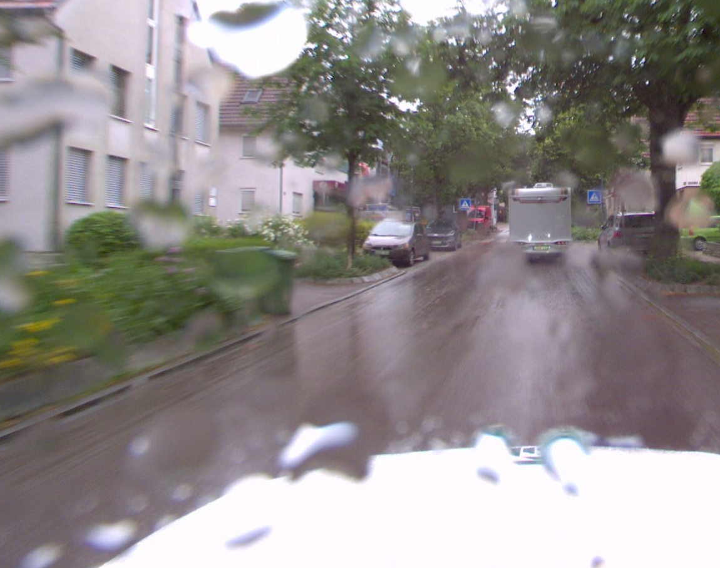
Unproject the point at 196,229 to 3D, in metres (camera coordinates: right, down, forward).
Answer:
(-5.23, -1.96, 23.14)

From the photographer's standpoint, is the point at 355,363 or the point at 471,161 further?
the point at 471,161

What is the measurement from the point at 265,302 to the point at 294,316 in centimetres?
58

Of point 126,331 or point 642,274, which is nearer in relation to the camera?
point 126,331

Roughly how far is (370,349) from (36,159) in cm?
1464

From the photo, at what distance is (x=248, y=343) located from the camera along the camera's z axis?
29.3 feet

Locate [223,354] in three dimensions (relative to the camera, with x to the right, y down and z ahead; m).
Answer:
(-1.56, 0.83, 8.48)

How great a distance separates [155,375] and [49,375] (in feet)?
3.89

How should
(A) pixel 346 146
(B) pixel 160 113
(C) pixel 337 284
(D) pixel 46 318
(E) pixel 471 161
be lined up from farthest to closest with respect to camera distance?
1. (E) pixel 471 161
2. (B) pixel 160 113
3. (A) pixel 346 146
4. (C) pixel 337 284
5. (D) pixel 46 318

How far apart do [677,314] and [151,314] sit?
716 centimetres

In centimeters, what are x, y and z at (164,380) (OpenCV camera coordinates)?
(-189, 94, 727)

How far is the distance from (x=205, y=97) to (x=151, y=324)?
1939 cm

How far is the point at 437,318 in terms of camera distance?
983 cm

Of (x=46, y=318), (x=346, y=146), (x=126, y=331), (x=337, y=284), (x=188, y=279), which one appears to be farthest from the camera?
(x=346, y=146)

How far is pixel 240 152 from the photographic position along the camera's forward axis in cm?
3173

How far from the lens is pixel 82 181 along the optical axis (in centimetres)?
2026

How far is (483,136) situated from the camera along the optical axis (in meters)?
32.9

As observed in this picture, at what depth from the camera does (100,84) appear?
20.4 meters

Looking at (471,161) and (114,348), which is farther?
(471,161)

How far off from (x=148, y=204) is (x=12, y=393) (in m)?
17.8

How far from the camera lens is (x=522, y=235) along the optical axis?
799 inches

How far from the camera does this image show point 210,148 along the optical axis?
1026 inches

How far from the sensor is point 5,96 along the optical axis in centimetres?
1911
